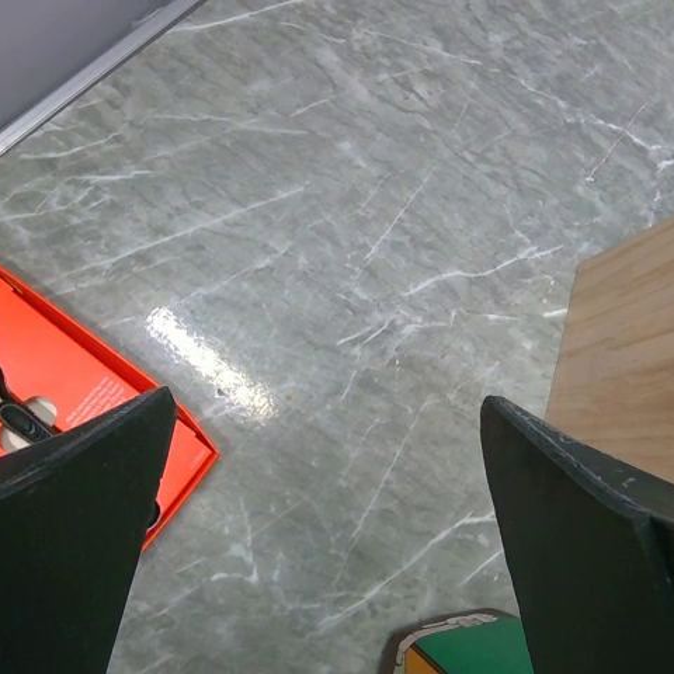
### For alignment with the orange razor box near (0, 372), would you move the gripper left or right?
left

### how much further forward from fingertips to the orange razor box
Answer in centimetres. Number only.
7.6

